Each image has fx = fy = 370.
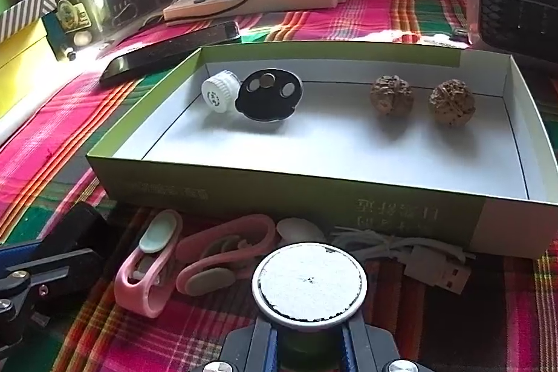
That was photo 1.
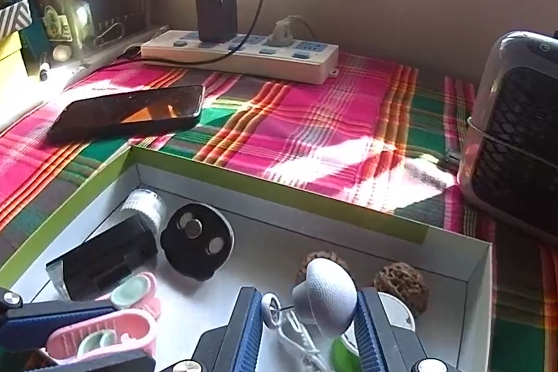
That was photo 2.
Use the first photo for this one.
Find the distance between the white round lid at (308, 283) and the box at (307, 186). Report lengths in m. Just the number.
0.052
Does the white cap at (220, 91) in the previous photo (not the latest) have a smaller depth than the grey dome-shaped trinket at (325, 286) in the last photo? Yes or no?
No.
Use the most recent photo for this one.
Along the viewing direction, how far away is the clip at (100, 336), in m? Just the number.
0.129
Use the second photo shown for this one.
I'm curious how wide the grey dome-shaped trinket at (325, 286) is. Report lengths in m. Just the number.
0.019
